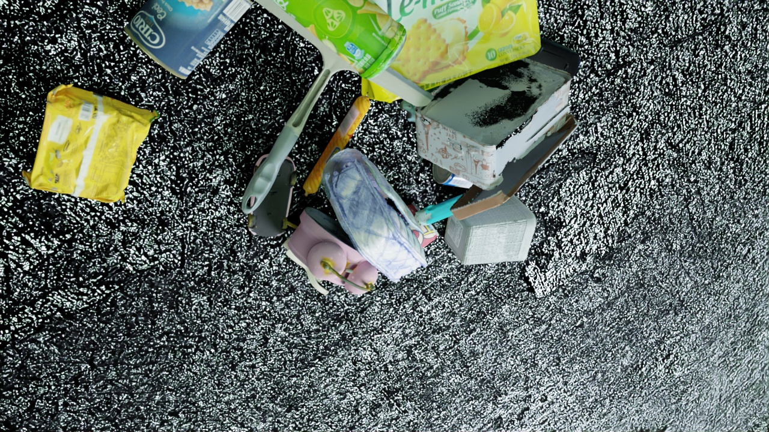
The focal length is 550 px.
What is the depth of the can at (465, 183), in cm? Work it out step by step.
Edge pixels: (432, 172), (499, 184)
True span ≈ 10.4 cm
Apparent span = √((499 − 432)² + (184 − 172)²) = 68 px
Depth = focal length × true span / apparent span = 550 × 10.4 / 68 = 84.1 cm
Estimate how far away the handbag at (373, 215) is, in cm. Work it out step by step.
Edge pixels: (334, 154), (412, 271)
True span ≈ 18.4 cm
Apparent span = √((412 − 334)² + (271 − 154)²) = 141 px
Depth = focal length × true span / apparent span = 550 × 18.4 / 141 = 71.8 cm
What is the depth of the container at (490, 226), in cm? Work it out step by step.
Edge pixels: (444, 230), (534, 230)
True span ≈ 14.5 cm
Apparent span = 534 − 444 = 90 px
Depth = focal length × true span / apparent span = 550 × 14.5 / 90 = 88.6 cm
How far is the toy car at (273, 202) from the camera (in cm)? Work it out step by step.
Edge pixels: (294, 163), (249, 231)
True span ≈ 10.9 cm
Apparent span = √((294 − 249)² + (231 − 163)²) = 82 px
Depth = focal length × true span / apparent span = 550 × 10.9 / 82 = 73.1 cm
